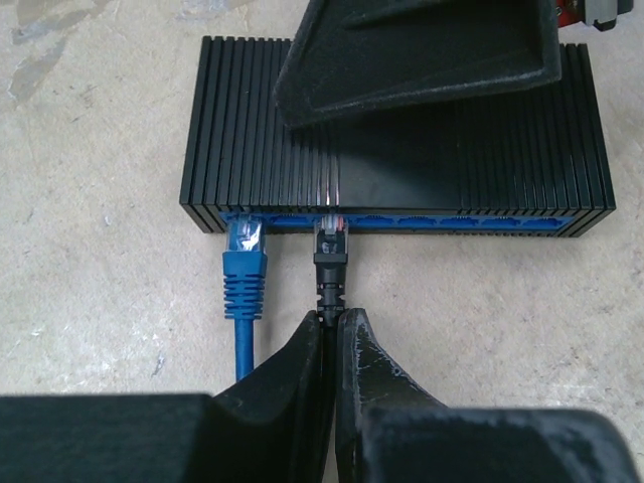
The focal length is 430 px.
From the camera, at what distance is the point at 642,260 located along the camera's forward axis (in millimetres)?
152

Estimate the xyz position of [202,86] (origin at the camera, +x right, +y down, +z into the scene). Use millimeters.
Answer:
(-40, -52, 150)

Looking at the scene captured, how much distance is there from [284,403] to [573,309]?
12.5 centimetres

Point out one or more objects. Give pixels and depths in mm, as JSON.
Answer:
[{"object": "black ribbed switch", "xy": [492, 151], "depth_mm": 137}, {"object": "black plug", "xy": [329, 240], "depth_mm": 141}, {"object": "blue plug", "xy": [245, 257], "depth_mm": 142}]

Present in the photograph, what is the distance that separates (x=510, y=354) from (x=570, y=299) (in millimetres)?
31

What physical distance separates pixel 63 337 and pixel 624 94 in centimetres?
23.9

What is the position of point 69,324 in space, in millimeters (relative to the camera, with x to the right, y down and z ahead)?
(-89, 30, 161)

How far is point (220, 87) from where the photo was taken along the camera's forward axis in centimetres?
15.0

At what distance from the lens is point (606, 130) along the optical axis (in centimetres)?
16.7

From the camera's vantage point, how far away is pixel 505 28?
98 millimetres

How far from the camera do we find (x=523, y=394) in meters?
0.143

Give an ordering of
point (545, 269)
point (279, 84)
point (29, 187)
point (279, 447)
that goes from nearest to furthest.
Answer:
point (279, 447) < point (279, 84) < point (545, 269) < point (29, 187)

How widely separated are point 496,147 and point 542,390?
85mm

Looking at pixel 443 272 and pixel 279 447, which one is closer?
pixel 279 447

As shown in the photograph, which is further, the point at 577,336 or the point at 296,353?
the point at 577,336

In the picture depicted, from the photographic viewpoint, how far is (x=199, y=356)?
6.10 inches

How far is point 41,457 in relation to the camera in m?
0.032

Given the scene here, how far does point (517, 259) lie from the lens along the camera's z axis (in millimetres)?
156
